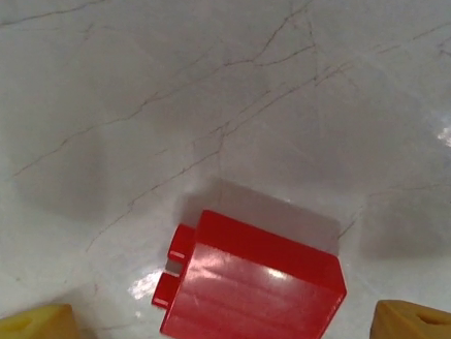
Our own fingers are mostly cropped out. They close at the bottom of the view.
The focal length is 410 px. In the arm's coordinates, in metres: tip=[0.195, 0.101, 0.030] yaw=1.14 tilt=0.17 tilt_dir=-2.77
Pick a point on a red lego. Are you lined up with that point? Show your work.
Red lego: pixel (252, 305)
Where the gripper would land: (225, 305)
Error right in the image ~ 0.006 m
Error up in the image ~ 0.001 m
Image right, in the arm's axes = (cos(yaw), sin(yaw)) = (cos(1.14), sin(1.14)) = (0.418, 0.909)
Image up, in the arm's axes = (-sin(yaw), cos(yaw)) = (-0.909, 0.418)
Move = error right * image right + error up * image up = 0.006 * (0.418, 0.909) + 0.001 * (-0.909, 0.418) = (0.002, 0.006) m
New position = tip + move = (0.195, 0.101) + (0.002, 0.006) = (0.197, 0.107) m
Distance to move = sqrt(0.002**2 + 0.006**2) = 0.006 m
Lined up (within 0.02 m)? 0.006 < 0.02, so yes
